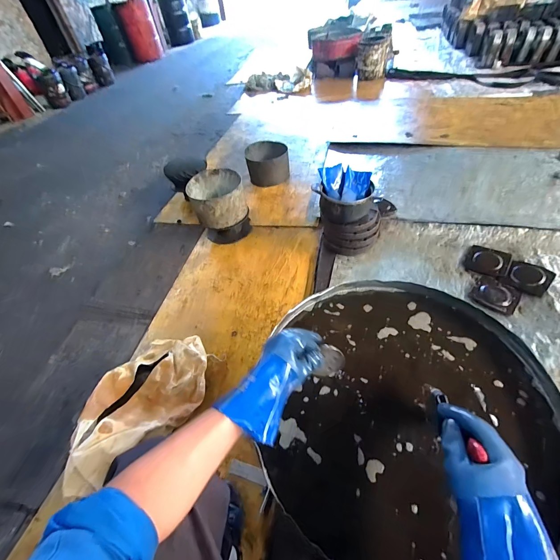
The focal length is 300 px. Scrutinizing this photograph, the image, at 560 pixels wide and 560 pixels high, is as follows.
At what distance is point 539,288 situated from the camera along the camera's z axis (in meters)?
1.18

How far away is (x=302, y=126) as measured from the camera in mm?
2561

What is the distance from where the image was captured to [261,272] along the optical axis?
1.44 metres

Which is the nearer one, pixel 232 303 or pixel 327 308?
pixel 327 308

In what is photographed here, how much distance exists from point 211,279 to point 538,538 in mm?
1312

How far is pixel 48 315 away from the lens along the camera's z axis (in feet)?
4.41

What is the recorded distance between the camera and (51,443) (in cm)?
94.5

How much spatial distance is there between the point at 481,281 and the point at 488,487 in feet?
3.67

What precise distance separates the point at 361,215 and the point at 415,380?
0.84 m

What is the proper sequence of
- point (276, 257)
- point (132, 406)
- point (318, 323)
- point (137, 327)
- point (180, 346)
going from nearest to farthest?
point (318, 323) < point (132, 406) < point (180, 346) < point (137, 327) < point (276, 257)

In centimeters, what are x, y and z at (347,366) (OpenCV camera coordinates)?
(14.8, 19.1, 65.6)

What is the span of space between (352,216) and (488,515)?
1.09 m

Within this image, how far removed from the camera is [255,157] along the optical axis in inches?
78.70

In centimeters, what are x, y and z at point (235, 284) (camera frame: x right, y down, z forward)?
(-21.3, 2.0, 141.4)

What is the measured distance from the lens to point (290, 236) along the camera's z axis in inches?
62.46

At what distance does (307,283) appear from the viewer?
1357mm

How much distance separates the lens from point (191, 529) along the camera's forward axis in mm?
405

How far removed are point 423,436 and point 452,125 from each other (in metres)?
2.49

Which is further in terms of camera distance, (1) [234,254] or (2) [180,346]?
(1) [234,254]

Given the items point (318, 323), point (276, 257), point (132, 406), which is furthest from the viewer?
point (276, 257)

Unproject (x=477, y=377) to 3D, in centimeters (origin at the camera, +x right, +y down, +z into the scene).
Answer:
(40.6, 20.0, 61.1)

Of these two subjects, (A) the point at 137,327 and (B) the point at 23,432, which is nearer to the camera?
(B) the point at 23,432

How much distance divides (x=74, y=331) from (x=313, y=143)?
1.99 metres
